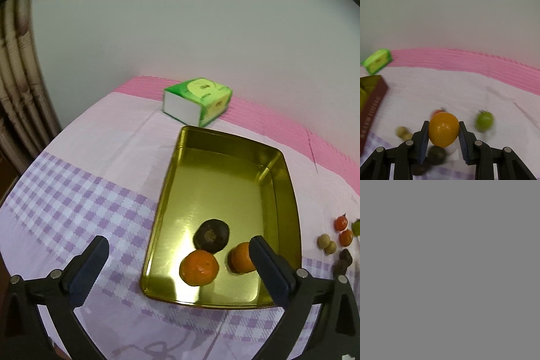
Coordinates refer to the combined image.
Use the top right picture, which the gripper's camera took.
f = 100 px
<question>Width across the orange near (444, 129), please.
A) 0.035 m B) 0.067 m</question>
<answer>A) 0.035 m</answer>
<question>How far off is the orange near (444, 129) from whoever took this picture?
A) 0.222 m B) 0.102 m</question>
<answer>B) 0.102 m</answer>
